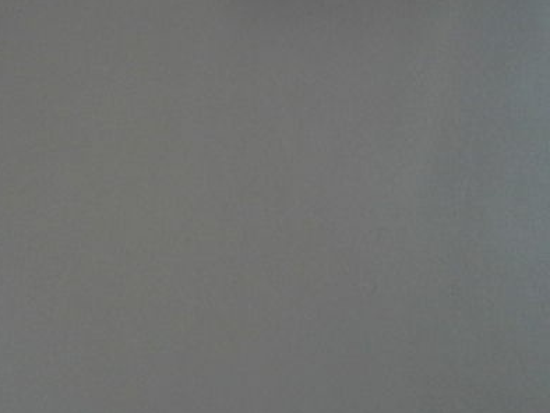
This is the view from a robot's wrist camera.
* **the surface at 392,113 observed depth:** 352 millimeters.
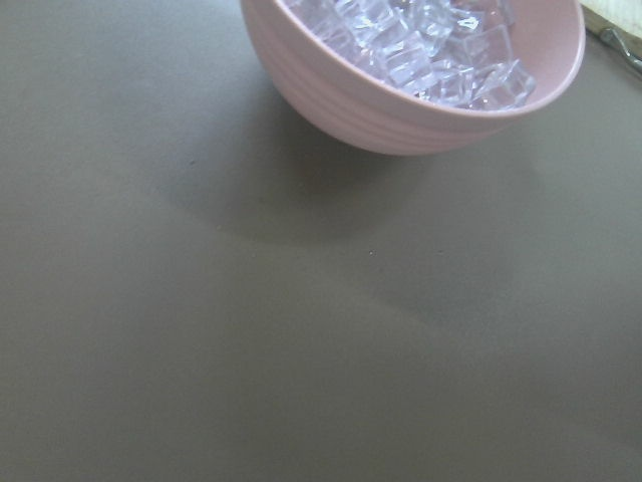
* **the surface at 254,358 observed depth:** 234 millimeters.
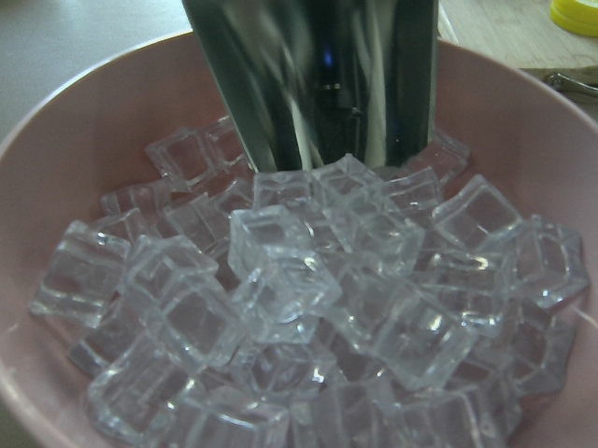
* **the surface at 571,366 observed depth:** 146 millimeters.
